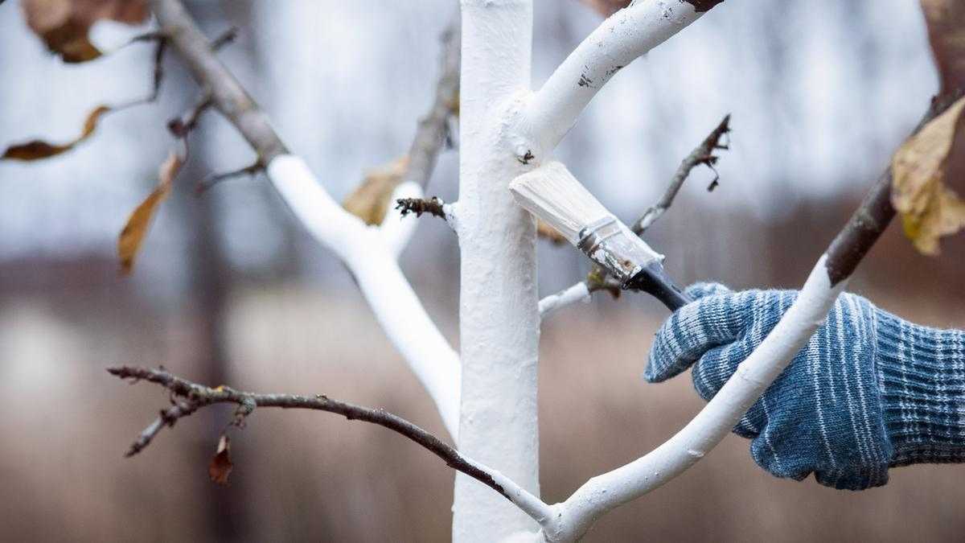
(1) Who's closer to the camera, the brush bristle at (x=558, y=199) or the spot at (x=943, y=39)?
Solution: the spot at (x=943, y=39)
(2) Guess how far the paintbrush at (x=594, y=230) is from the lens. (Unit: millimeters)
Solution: around 874mm
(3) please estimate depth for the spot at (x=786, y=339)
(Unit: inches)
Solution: around 29.5in
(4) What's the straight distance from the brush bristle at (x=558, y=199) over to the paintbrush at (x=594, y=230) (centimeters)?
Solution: around 3.3cm
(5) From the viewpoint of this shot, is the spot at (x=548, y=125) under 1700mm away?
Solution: yep
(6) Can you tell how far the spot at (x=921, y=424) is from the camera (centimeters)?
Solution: around 92.1cm
